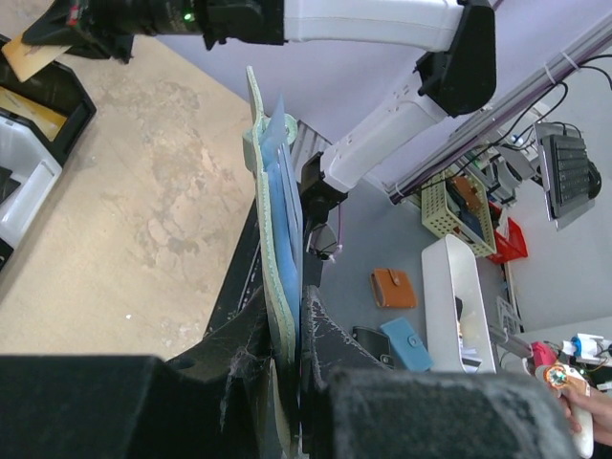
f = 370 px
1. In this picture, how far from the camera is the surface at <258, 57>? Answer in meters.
~0.766 m
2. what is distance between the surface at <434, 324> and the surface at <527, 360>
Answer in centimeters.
~36.5 cm
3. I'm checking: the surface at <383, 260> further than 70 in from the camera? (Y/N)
N
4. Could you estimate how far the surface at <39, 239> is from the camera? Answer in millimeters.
~436 mm
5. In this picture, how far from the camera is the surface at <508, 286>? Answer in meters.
~2.975 m
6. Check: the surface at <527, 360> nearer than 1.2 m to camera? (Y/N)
Y
